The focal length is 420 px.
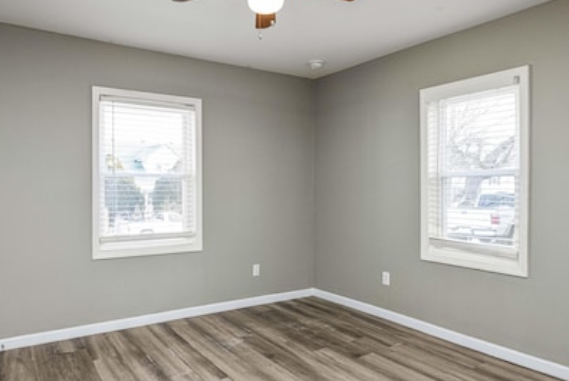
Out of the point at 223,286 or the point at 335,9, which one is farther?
the point at 223,286

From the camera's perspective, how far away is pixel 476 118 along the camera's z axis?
3.72 meters

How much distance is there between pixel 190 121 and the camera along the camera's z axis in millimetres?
4261

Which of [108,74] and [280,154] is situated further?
[280,154]

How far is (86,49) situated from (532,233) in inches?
153

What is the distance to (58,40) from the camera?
347cm

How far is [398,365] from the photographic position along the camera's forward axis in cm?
324

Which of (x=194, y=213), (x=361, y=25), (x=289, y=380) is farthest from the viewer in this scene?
(x=194, y=213)

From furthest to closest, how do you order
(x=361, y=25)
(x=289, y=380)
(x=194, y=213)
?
(x=194, y=213) → (x=361, y=25) → (x=289, y=380)

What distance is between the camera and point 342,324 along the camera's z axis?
415 cm

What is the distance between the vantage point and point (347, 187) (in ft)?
15.8

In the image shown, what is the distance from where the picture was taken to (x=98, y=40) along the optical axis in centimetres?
367

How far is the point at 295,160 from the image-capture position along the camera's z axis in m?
5.10

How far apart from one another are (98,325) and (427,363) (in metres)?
2.75

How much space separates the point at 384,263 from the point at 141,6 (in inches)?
127

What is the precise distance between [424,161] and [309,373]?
2165mm

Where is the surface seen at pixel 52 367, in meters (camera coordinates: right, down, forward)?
(-1.70, 1.29, 2.90)

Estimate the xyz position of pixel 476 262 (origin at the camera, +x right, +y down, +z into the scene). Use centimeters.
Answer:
(155, 59, 367)

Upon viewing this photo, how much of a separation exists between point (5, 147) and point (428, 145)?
3645 millimetres

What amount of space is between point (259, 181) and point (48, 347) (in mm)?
2626

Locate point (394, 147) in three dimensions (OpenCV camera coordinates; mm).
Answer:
(1059, -421, 4343)

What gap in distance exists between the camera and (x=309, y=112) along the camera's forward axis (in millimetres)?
5233

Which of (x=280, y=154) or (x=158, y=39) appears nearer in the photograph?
(x=158, y=39)
